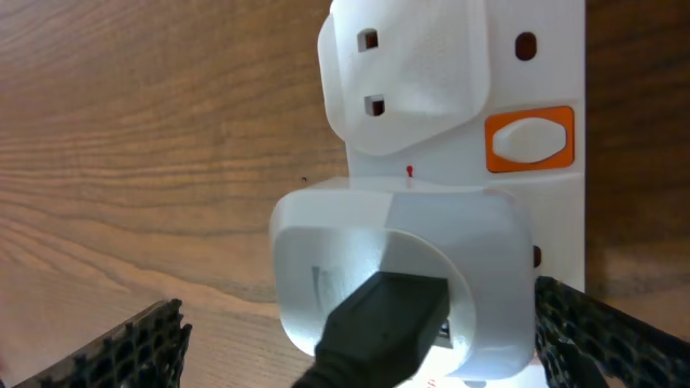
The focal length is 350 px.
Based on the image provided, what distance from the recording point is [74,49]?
214 mm

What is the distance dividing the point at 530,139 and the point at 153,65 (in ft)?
0.604

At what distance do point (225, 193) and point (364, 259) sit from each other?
0.120m

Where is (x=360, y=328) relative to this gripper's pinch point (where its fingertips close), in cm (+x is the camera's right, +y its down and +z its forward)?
(0.3, -1.3, -3.9)

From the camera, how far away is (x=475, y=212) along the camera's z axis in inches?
2.93

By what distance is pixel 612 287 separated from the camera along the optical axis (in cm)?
10.8

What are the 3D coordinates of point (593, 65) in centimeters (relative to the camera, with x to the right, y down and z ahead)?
(7.2, -3.6, 9.9)

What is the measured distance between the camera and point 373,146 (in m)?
0.104

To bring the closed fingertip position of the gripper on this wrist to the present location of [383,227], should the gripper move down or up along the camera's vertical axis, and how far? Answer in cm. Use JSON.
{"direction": "up", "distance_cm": 2.7}

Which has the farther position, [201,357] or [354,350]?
[201,357]

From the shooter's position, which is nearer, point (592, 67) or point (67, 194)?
point (592, 67)

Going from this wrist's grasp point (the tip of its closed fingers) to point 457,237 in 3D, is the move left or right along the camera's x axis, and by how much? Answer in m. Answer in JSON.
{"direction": "right", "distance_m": 0.024}

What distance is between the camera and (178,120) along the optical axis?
18.4 cm

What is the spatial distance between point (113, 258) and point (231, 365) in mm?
118

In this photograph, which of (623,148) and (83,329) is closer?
(623,148)

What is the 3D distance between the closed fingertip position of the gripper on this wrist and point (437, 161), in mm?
51

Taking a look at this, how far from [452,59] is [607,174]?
6.0 cm

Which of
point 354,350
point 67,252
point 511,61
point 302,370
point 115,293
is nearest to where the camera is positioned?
point 354,350

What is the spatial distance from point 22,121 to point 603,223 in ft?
1.210

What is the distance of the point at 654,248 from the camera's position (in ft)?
0.333

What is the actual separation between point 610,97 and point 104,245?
11.69 inches

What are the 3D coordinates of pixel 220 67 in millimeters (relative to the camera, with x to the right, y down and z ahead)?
(-57, -59, 163)

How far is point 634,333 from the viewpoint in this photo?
0.064 metres

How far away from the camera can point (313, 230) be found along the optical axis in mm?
85

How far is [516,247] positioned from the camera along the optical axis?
71 mm

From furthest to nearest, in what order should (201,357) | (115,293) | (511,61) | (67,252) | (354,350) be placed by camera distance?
(67,252), (115,293), (201,357), (511,61), (354,350)

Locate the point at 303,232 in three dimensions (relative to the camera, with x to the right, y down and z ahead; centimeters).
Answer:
(-0.9, 1.0, 8.7)
